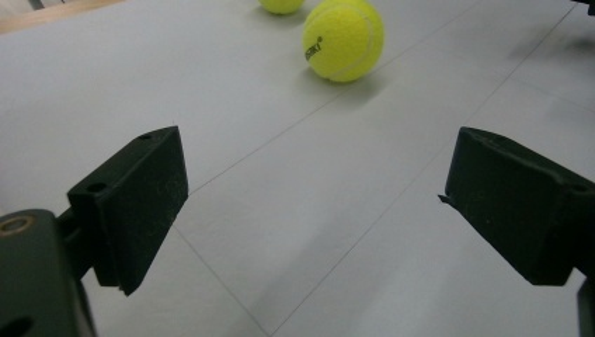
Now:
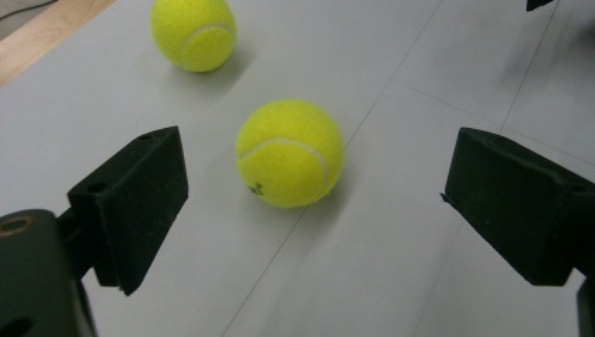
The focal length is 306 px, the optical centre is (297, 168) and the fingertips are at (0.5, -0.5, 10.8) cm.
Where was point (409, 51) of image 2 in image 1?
[437, 29]
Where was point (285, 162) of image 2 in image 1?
[343, 18]
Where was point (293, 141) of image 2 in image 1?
[351, 6]
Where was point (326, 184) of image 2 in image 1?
[368, 54]
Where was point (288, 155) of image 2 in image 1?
[346, 14]
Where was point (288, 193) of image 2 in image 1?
[341, 46]
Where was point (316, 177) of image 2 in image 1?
[363, 37]
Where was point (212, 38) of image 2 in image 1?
out of view
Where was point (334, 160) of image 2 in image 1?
[379, 34]
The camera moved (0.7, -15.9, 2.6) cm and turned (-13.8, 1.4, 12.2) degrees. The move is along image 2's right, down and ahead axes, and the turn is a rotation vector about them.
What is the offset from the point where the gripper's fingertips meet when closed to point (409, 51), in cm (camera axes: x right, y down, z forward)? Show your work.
In image 1: (437, 29)
Lens distortion: small
With the camera's turn undone = (437, 29) rotated by (13.8, -1.4, -12.2) degrees = (405, -103)
Disparity in y = -103 − 51 = -154 px
Pixels from centre = -103 − 168 = -271 px
Depth = (focal length × move down − pixels from centre × move ahead) ÷ disparity = (306 × (-15.9) − (-271) × 2.6) ÷ (-154) = (-4865.4 − (-704.6)) ÷ (-154) = -4160.8 ÷ (-154) = 27.0 cm
Right of the camera = (x − centre x) × depth ÷ focal length = (409 − 297) × 27.0 ÷ 306 = 9.9 cm
Down from the camera = (y − centre y) × depth ÷ focal length = (51 − 168) × 27.0 ÷ 306 = -10.3 cm
Offset = (right, down, depth) − fingertips = (9.9, -10.3, 27.0) − (0.5, -0.5, 10.8) = (9.4, -9.8, 16.2) cm
Between the fingers? no
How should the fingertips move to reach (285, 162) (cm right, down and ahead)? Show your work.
In image 1: (343, 18)
Lens distortion: small
With the camera's turn undone = (343, 18) rotated by (13.8, -1.4, -12.2) degrees = (296, -94)
Disparity in y = -94 − 162 = -256 px
Pixels from centre = -94 − 168 = -262 px
Depth = (focal length × move down − pixels from centre × move ahead) ÷ disparity = (306 × (-15.9) − (-262) × 2.6) ÷ (-256) = (-4865.4 − (-681.2)) ÷ (-256) = -4184.2 ÷ (-256) = 16.3 cm
Right of the camera = (x − centre x) × depth ÷ focal length = (285 − 297) × 16.3 ÷ 306 = -0.6 cm
Down from the camera = (y − centre y) × depth ÷ focal length = (162 − 168) × 16.3 ÷ 306 = -0.3 cm
Offset = (right, down, depth) − fingertips = (-0.6, -0.3, 16.3) − (0.5, -0.5, 10.8) = (-1.1, 0.2, 5.5) cm
Between the fingers? no
